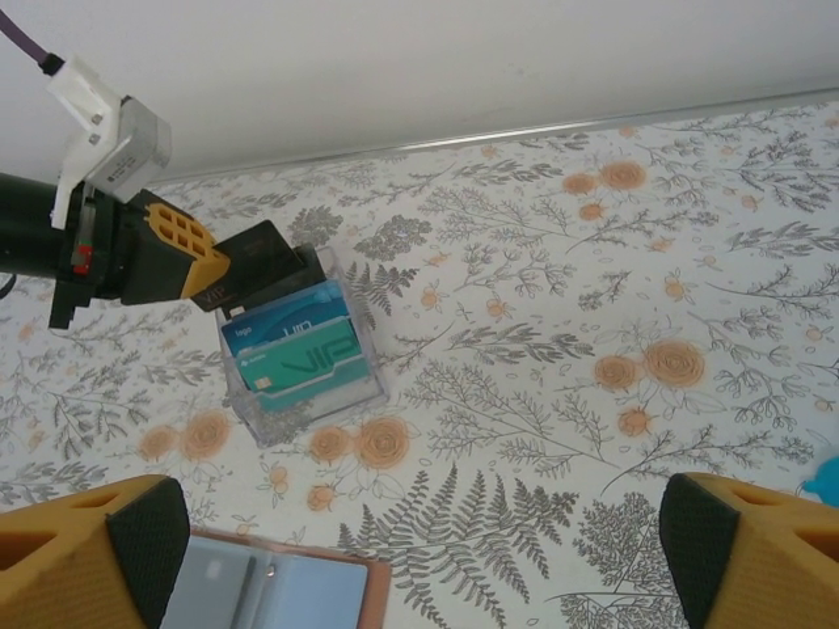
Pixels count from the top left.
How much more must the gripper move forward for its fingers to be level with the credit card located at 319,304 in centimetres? 28.7 centimetres
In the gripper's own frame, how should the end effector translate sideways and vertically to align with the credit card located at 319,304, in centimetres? 7.8 centimetres to the left; 9.6 centimetres down
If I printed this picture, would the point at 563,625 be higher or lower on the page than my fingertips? lower
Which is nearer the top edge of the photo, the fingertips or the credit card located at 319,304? the credit card located at 319,304
